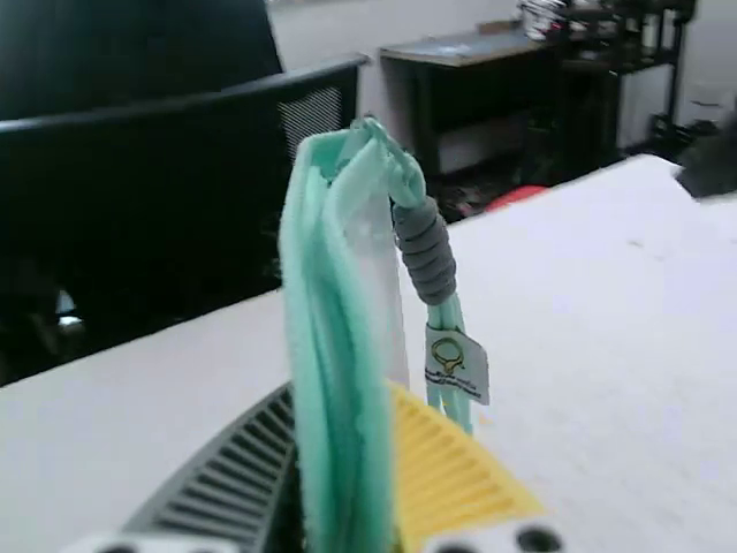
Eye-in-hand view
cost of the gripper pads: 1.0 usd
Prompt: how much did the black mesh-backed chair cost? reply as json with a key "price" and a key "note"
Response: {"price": null, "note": "can't tell the price from a photo"}

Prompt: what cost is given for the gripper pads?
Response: the gripper pads cost 1.0 usd.

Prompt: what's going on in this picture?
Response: a gripper with one grey and one yellow ribbed finger is holding a mint green fabric item with a grey cord wrap and a small tag over a white table, with a black chair and a desk in the background.

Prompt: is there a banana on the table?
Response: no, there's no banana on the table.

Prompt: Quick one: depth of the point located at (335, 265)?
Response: about 11.4 cm

